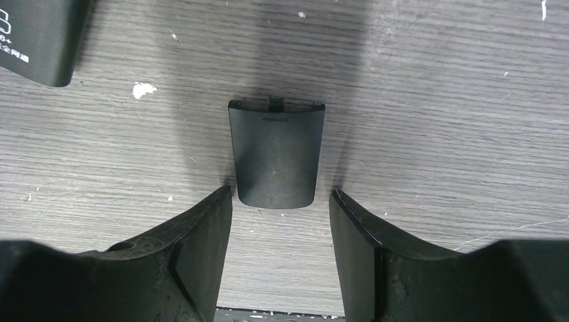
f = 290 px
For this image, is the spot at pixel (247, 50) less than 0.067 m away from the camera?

no

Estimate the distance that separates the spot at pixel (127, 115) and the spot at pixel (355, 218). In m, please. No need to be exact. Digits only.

0.10

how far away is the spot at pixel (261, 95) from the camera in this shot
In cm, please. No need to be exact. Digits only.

11

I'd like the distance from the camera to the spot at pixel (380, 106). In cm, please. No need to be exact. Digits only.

12

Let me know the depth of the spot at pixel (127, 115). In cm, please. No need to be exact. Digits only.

12

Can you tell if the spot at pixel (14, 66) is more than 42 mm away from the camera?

yes

